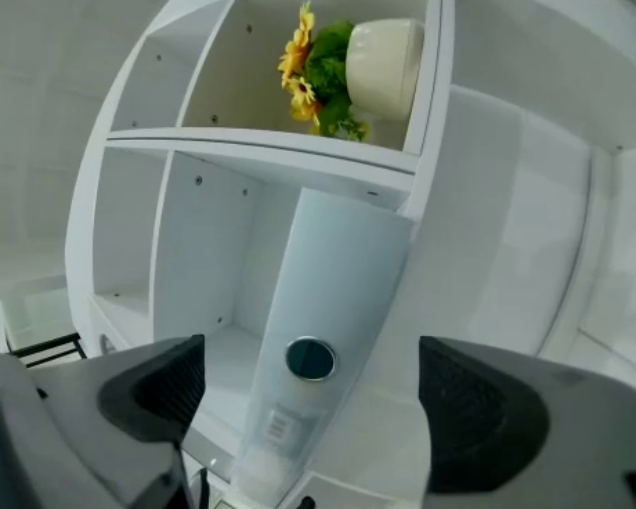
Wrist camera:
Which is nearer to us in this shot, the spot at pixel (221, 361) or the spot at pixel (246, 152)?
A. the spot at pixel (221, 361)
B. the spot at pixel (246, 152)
B.
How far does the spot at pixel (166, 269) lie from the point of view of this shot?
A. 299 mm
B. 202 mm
A.
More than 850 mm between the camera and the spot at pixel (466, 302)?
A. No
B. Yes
A.
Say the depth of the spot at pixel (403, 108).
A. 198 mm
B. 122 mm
A.
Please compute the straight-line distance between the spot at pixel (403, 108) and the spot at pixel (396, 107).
8 mm
